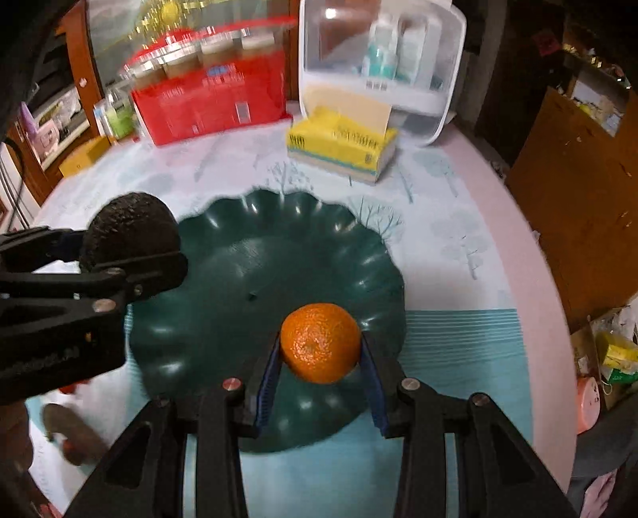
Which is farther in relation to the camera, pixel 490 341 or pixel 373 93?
pixel 373 93

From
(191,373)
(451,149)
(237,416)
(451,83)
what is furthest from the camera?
(451,149)

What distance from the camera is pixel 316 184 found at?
0.290m

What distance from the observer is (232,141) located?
14.06 inches

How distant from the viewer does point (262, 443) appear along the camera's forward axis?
127 mm

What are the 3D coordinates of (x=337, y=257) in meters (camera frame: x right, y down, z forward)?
(0.016, -0.015, 0.221)

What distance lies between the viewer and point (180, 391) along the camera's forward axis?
147 millimetres

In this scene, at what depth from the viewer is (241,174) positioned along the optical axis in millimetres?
302

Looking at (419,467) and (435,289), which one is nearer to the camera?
(419,467)

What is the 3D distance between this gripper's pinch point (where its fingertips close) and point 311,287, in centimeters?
8.2

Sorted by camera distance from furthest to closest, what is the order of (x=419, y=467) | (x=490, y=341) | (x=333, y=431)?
(x=490, y=341)
(x=333, y=431)
(x=419, y=467)

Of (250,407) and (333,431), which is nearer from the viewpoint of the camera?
(250,407)

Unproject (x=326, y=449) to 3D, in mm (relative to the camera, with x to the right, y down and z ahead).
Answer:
(5, 127, 144)

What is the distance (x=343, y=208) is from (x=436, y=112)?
0.848 feet

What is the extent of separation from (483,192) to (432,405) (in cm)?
37.3

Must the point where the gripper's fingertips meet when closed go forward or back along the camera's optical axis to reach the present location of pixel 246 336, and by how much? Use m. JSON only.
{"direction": "forward", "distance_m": 0.053}

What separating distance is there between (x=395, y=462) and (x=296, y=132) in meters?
0.369

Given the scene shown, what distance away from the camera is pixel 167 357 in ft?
0.533

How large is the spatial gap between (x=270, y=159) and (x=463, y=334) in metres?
0.327

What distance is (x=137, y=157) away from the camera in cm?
36.0

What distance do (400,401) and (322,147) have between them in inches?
11.58

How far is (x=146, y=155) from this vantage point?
14.15 inches

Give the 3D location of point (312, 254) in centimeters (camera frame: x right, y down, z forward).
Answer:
(-0.7, -1.8, 22.4)

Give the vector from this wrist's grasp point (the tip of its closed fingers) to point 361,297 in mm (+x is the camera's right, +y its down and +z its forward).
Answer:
(33, -18, 67)

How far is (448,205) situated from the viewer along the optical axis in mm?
281

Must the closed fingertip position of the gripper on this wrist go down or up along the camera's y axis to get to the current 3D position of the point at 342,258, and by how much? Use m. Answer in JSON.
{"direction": "up", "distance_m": 0.051}

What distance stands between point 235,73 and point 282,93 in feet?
0.327
